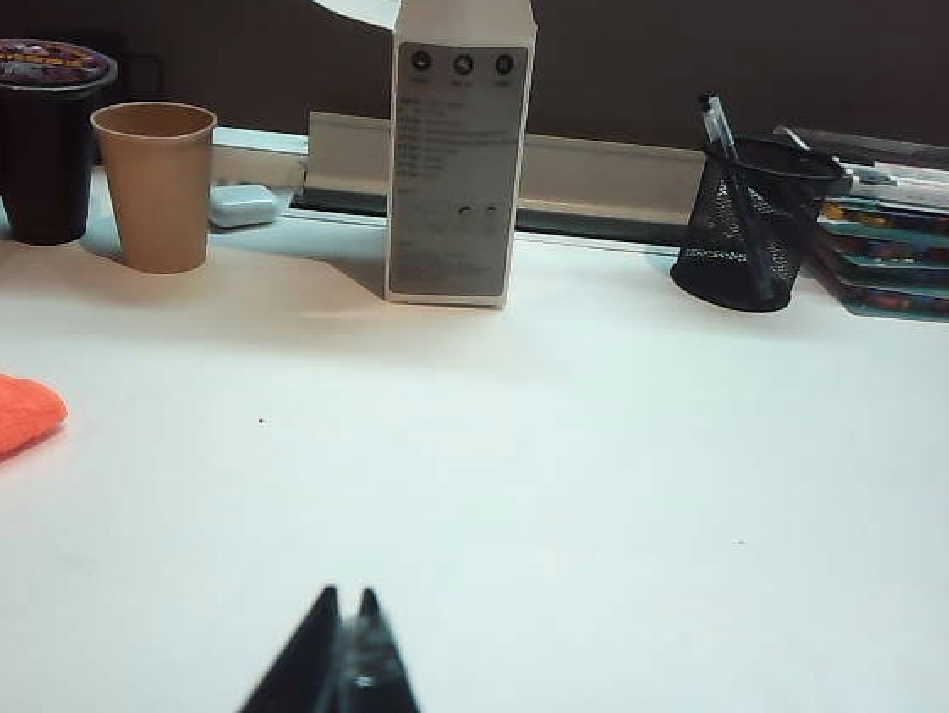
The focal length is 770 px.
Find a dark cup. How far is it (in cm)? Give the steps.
Location: (36, 136)
Edge pixels: (3, 204), (37, 40)
Size in pixels = √((37 - 3)² + (204 - 40)²) = 167 px
True size ≈ 10.8 cm
Distance = focal length · true size / size in pixels = 770 · 10.8 / 167 = 49.8 cm
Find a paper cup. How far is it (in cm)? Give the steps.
Location: (158, 185)
Edge pixels: (153, 102), (153, 273)
Size in pixels = 273 - 102 = 171 px
True size ≈ 11.1 cm
Distance = focal length · true size / size in pixels = 770 · 11.1 / 171 = 50.0 cm
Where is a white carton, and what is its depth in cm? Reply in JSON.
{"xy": [454, 136], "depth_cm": 44.2}
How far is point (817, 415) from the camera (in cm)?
42.4
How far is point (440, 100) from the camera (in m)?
0.431
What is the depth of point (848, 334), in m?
0.510
